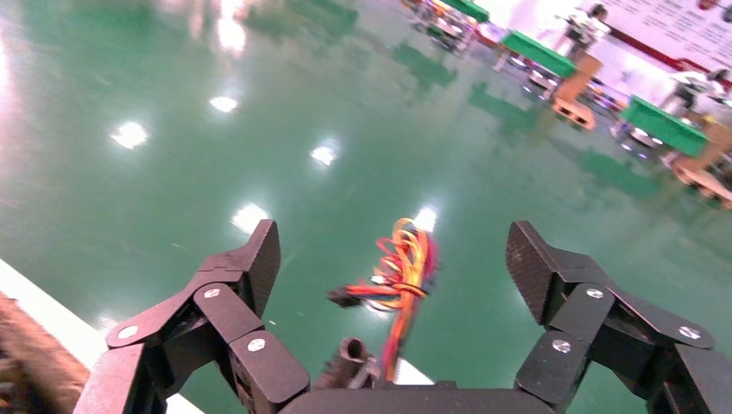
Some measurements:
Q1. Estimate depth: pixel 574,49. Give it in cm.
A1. 417.8 centimetres.

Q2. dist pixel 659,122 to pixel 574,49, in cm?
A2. 125.6 centimetres.

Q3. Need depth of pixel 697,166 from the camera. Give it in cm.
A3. 346.1 centimetres.

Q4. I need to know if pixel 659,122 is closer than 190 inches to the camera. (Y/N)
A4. Y.

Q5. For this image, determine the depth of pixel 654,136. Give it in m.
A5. 3.576 metres.

